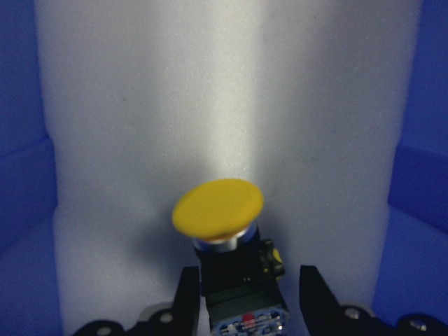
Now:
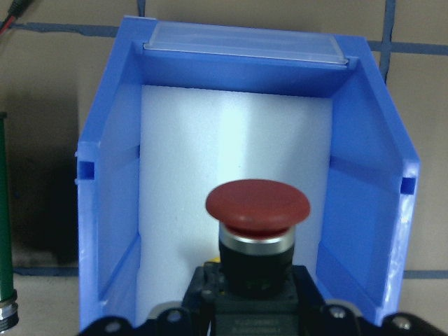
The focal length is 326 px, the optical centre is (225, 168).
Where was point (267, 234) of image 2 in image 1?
moved
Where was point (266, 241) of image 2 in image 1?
moved
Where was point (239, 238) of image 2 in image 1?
moved
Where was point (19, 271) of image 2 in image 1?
out of view
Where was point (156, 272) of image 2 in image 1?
[88, 210]
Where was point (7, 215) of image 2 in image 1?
out of view
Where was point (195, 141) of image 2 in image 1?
out of view
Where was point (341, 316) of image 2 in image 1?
on the gripper
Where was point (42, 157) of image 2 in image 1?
out of view
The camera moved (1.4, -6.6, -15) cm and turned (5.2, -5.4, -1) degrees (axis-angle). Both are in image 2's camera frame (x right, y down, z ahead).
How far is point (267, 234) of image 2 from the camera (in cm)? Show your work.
Same point in image 1: it moved, so can't triangulate
Estimated depth: about 12.0 cm
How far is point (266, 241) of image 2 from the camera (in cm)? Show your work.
Same point in image 1: it moved, so can't triangulate
Estimated depth: about 11.8 cm
